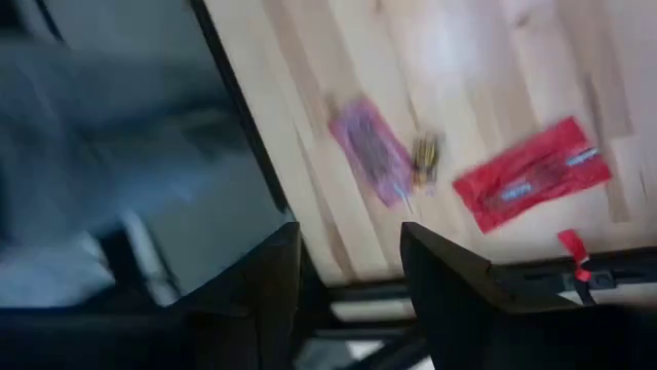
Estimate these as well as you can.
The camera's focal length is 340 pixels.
Could the fingertips reach the red packet at pixel [550, 168] by traveling at most 100mm in a straight line?
A: No
B: Yes
Answer:
A
Would a straight-line move of 500mm from the gripper's fingertips be too short to reach the pink packet at pixel [377, 154]?
A: No
B: Yes
Answer:
A
